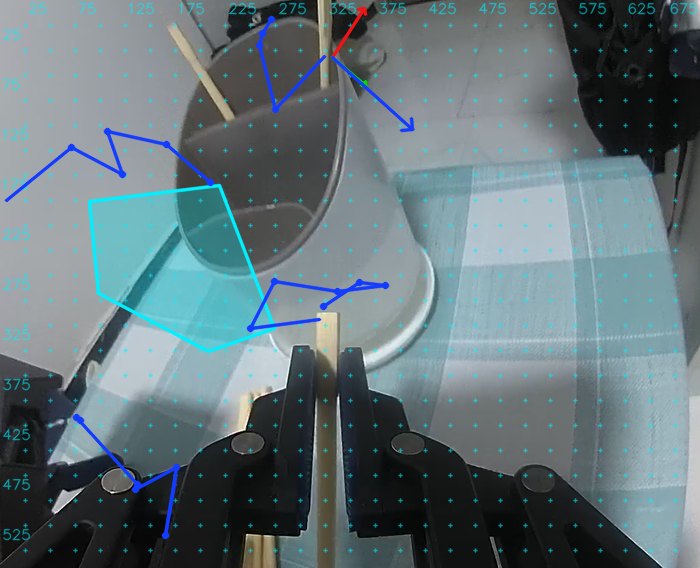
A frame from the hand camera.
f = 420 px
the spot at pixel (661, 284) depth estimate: 0.201 metres.
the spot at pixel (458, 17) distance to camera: 1.727 metres.
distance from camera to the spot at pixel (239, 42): 0.205 metres.
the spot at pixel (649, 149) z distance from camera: 0.406 metres.
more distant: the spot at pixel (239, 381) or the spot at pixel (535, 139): The spot at pixel (535, 139).
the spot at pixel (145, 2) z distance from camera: 0.969 metres.
